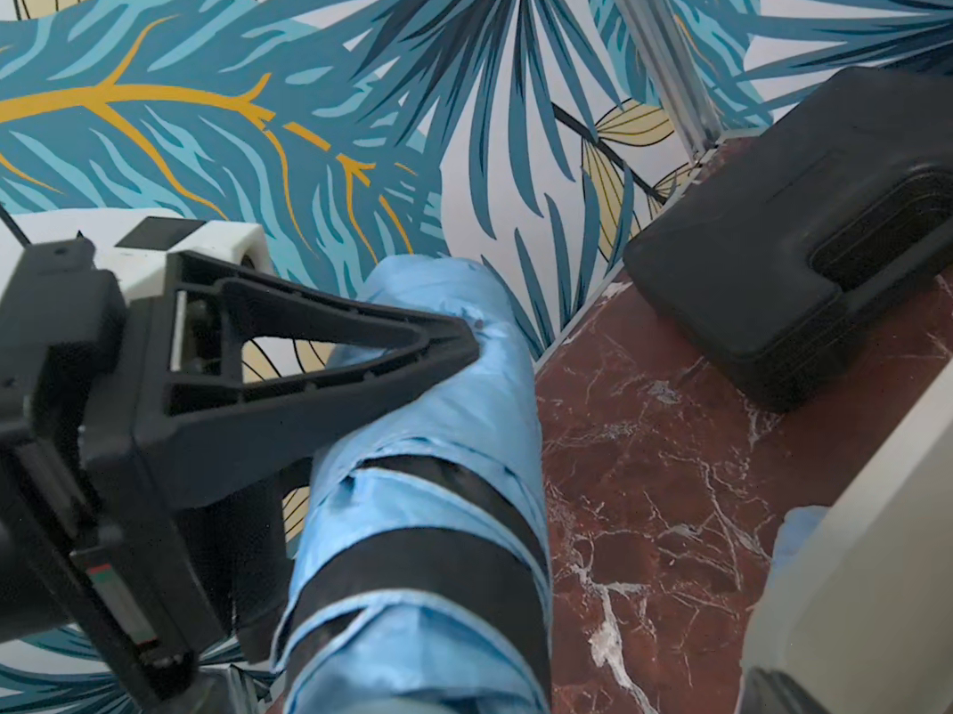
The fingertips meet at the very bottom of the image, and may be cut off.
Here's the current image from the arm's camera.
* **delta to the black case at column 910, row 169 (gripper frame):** Right: 0.258 metres, up: 0.020 metres, forward: 0.321 metres
